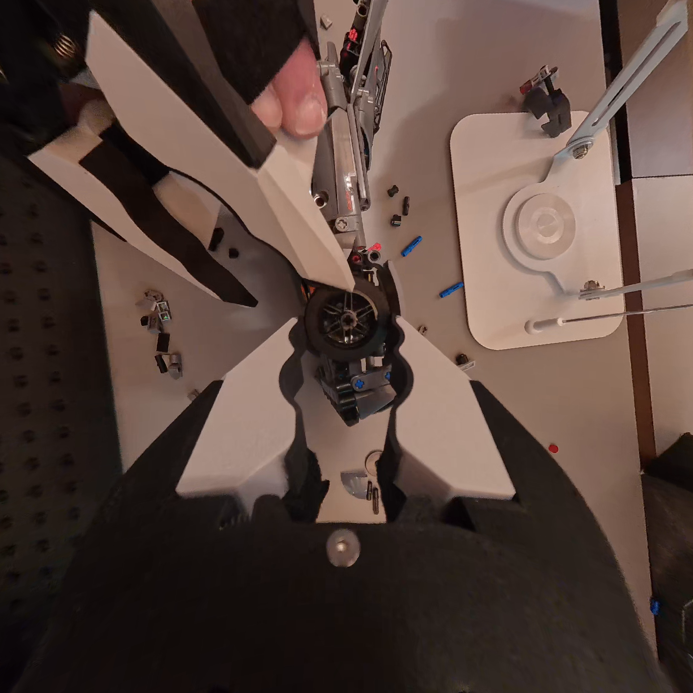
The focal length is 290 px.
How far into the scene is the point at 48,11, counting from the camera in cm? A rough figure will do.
6 centimetres or so.
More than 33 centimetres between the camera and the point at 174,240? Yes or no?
no
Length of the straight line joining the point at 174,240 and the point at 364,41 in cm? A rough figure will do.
About 15 centimetres apart.
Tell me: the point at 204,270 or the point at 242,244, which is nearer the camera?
The point at 204,270 is closer.
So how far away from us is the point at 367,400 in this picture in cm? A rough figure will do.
It's about 16 centimetres away.
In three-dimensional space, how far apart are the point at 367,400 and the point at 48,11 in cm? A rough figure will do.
About 16 centimetres apart.
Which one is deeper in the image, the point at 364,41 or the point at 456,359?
The point at 456,359 is further.
